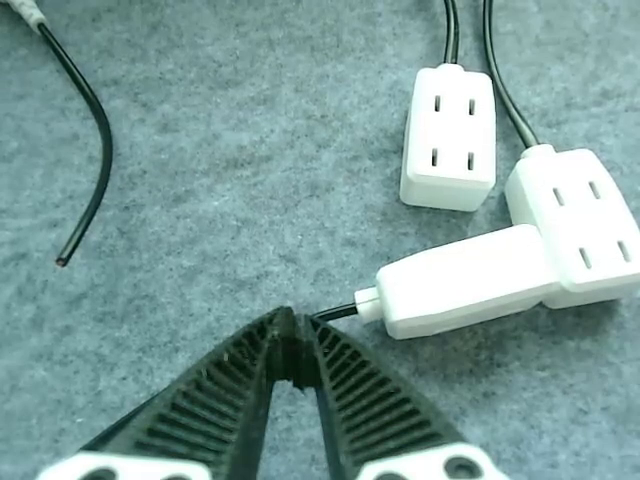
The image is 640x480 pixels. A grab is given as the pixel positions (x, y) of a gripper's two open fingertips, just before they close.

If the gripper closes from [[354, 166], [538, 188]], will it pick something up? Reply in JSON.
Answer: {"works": false, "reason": "blocked"}

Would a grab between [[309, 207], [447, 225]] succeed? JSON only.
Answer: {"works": false, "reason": "slips"}

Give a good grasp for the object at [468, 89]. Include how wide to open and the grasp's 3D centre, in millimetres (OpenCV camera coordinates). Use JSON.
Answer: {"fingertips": [[376, 138], [516, 149]], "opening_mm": 52, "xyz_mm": [43, -36, 170]}

